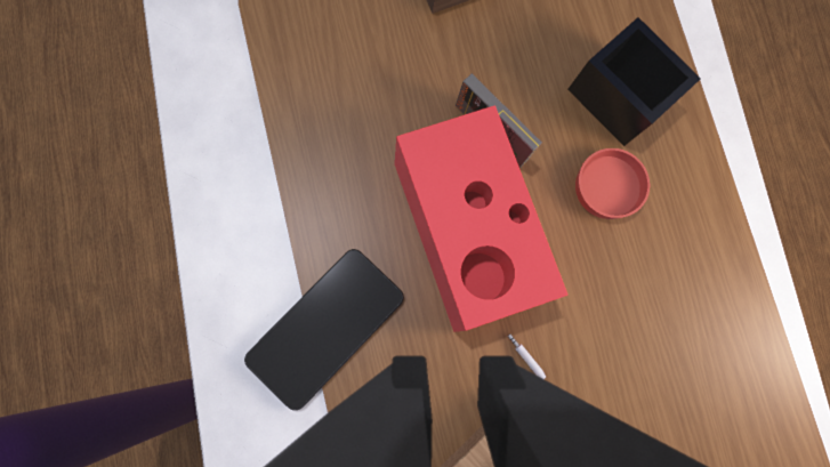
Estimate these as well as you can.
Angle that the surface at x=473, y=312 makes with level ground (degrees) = 0
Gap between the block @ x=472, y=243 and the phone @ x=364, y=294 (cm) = 3.4
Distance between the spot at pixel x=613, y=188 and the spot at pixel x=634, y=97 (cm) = 8.5
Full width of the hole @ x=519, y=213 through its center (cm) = 1.8
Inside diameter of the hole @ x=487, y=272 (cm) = 4.5
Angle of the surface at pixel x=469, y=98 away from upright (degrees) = 0
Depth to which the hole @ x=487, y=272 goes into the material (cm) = 3.7
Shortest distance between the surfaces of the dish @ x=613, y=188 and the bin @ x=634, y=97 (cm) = 1.2
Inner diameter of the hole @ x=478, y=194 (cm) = 2.4
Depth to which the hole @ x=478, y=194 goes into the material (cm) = 3.0
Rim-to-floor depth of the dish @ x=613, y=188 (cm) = 1.1
